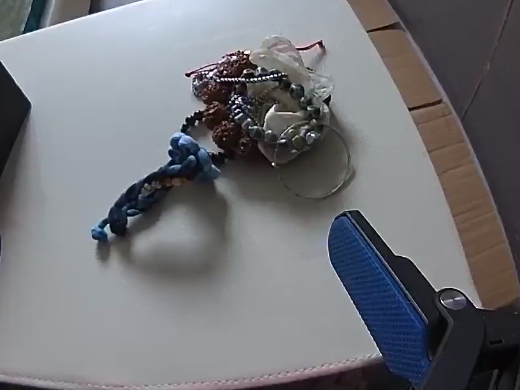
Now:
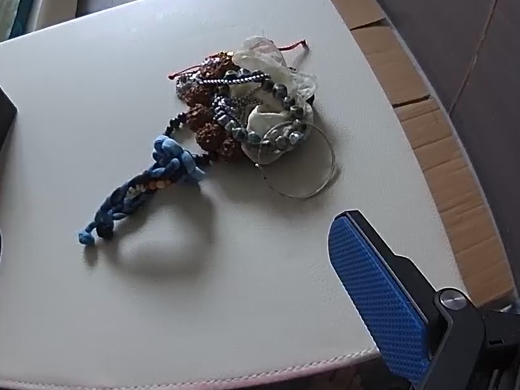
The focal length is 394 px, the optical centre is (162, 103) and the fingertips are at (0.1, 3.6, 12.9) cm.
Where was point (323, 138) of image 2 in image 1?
[340, 139]
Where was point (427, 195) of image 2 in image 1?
[441, 199]
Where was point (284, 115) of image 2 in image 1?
[301, 114]
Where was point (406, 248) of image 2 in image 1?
[409, 249]
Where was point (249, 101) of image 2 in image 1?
[266, 100]
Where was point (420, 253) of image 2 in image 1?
[435, 258]
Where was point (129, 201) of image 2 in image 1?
[143, 197]
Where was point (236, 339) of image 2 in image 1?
[248, 339]
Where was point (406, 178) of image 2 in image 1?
[422, 182]
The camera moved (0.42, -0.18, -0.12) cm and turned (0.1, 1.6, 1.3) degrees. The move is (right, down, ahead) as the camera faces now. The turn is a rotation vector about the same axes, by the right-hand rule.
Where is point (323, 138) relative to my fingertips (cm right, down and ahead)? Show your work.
Match in image 1: (340, 139)
Lens distortion: too large to triangulate
Estimated depth: about 24.8 cm
Right of the camera: about 10.8 cm
Down from the camera: about 2.3 cm
Offset = (right, down, depth) - fingertips = (10.8, 2.3, 24.8) - (0.1, 3.6, 12.9) = (10.7, -1.3, 11.9) cm
Is that point where the fingertips would close? no
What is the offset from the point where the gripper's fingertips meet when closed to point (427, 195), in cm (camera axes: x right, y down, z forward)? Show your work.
Match in image 1: (441, 199)
Lens distortion: too large to triangulate
Estimated depth: about 19.6 cm
Right of the camera: about 16.2 cm
Down from the camera: about 5.6 cm
Offset = (right, down, depth) - fingertips = (16.2, 5.6, 19.6) - (0.1, 3.6, 12.9) = (16.1, 2.0, 6.7) cm
Is that point where the fingertips would close? no
